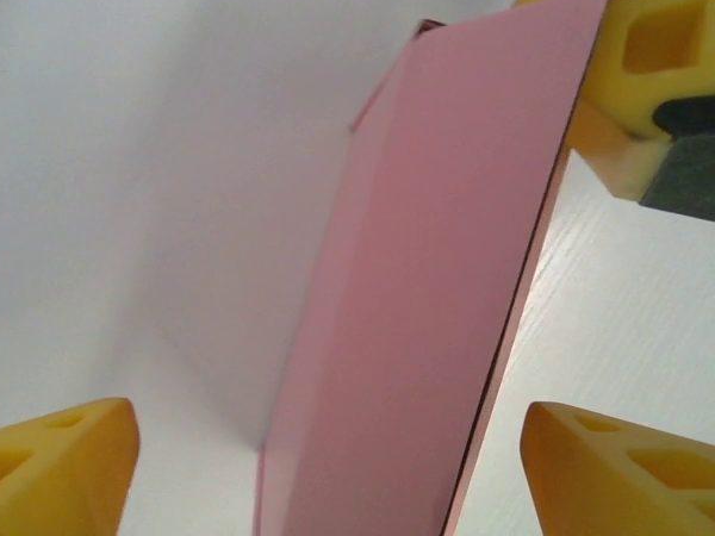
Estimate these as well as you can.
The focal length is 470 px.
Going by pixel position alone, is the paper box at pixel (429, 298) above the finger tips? yes
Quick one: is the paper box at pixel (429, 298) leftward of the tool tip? no
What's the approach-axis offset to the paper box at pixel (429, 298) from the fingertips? 0.01 metres
